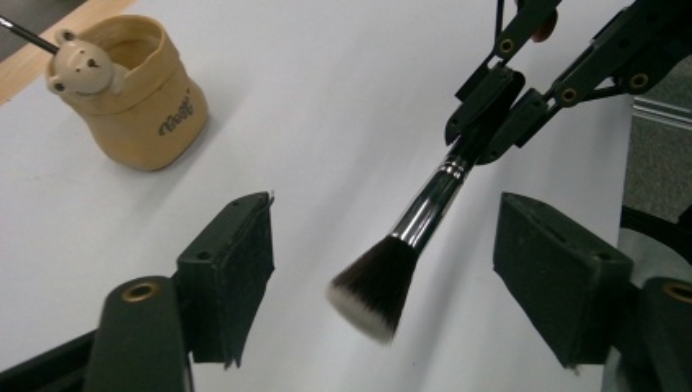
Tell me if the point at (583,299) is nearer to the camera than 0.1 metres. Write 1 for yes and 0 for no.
1

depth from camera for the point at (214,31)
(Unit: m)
0.356 metres

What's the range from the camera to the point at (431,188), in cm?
13.7 centimetres

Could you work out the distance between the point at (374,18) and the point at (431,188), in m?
0.274 metres

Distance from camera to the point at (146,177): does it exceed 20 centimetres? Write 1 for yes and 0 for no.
1

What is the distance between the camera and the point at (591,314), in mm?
70 millimetres

